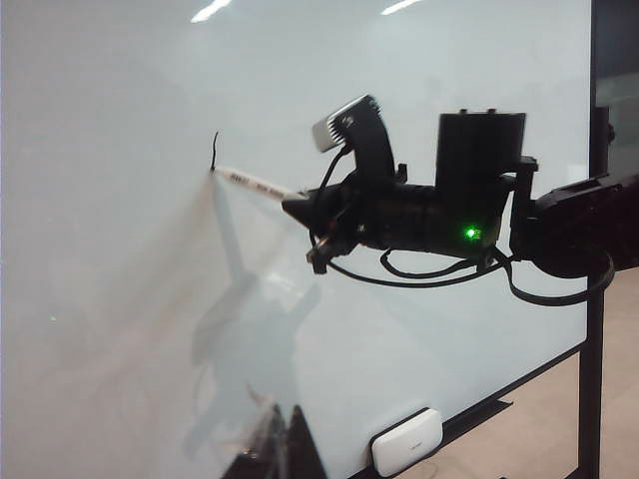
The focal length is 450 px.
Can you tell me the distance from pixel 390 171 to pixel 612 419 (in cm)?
172.7

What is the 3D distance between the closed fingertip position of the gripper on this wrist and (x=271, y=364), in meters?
0.510

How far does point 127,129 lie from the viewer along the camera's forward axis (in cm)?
45.8

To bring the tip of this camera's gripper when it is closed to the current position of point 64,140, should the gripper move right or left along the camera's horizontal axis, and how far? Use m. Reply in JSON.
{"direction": "left", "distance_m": 0.241}

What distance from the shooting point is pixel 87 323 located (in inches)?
18.46

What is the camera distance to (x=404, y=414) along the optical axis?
2.365ft

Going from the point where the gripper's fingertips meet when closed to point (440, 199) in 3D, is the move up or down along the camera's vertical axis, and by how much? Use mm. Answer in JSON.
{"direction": "up", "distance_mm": 71}

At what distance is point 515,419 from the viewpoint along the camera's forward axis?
1.718 metres

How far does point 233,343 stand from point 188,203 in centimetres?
18.0

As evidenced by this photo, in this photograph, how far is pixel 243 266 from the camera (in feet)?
1.784

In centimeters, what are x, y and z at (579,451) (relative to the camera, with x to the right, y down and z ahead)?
(58.3, 48.9, 105.3)

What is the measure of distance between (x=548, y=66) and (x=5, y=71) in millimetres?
757

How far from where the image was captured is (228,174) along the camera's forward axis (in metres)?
0.517

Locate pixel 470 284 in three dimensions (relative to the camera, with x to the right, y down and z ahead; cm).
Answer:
(23.6, 7.3, 75.1)

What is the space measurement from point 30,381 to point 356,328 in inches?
15.31

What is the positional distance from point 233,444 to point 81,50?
475mm

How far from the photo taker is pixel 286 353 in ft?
1.947

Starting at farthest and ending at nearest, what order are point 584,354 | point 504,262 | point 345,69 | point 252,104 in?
1. point 584,354
2. point 345,69
3. point 252,104
4. point 504,262

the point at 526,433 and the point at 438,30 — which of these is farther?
the point at 526,433

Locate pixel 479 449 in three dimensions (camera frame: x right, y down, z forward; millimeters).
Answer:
(531, 732, 1595)

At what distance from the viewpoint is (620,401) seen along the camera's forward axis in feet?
5.663

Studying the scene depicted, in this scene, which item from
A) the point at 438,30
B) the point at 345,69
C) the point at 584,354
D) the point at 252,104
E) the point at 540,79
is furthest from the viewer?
the point at 584,354

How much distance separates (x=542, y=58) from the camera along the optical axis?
0.746 metres

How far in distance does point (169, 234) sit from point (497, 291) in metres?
0.560

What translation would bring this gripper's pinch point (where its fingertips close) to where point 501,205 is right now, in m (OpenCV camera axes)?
(0.141, -0.065, 0.251)

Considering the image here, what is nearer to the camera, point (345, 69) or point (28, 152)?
point (28, 152)

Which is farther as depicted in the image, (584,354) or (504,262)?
(584,354)
